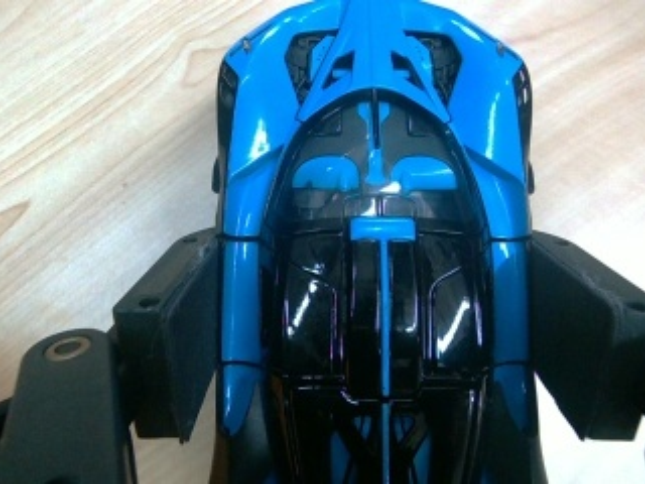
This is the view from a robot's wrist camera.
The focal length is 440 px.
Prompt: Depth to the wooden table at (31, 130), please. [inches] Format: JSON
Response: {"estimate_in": 5.8}

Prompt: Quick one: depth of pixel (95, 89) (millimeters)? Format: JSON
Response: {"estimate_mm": 149}

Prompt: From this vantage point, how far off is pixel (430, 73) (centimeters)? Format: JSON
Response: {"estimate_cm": 8.8}

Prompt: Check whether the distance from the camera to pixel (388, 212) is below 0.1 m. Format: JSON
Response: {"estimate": true}

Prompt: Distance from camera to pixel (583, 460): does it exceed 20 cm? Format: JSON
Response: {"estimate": false}

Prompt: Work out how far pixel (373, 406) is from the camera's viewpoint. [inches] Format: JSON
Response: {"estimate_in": 3.0}

